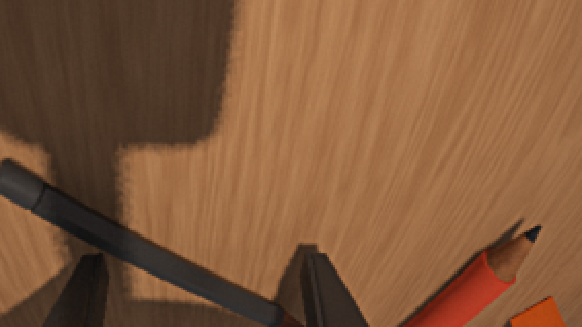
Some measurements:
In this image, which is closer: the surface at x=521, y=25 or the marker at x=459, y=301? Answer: surface at x=521, y=25
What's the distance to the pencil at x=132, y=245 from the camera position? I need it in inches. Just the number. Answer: 4
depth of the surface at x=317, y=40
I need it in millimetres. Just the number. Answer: 87
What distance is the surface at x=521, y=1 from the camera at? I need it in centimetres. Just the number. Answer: 9
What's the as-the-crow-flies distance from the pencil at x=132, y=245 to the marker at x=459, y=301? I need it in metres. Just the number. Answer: 0.11
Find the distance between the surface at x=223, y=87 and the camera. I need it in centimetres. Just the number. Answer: 9
